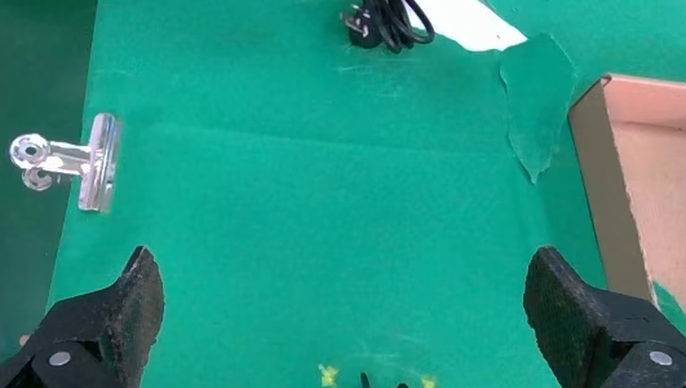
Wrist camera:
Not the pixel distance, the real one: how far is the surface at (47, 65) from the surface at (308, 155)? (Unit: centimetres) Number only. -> 21.0
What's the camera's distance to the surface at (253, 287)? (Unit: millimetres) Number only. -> 369
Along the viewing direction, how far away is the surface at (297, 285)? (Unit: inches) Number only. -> 14.9
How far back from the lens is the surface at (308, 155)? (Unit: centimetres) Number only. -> 42.8
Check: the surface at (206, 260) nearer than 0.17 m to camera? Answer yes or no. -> No
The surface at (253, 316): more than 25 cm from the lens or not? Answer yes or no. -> Yes
